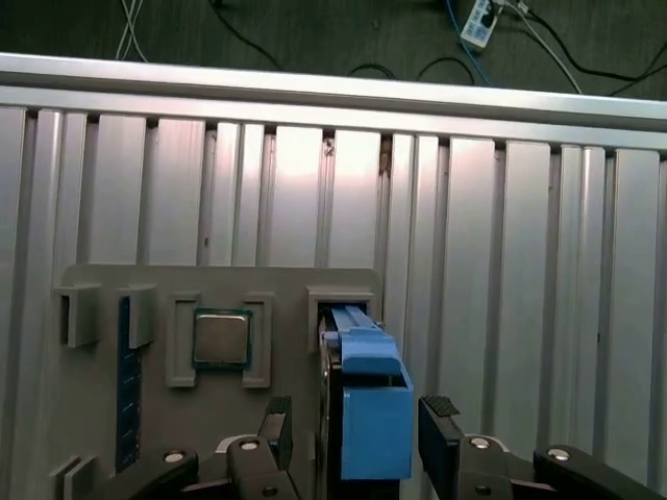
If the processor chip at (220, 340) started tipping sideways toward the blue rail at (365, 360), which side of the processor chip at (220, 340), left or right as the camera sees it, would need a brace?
Right

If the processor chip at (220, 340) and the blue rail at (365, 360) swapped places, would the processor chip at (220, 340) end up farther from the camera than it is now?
No

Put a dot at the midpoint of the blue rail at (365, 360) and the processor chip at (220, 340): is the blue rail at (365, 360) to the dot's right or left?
Right

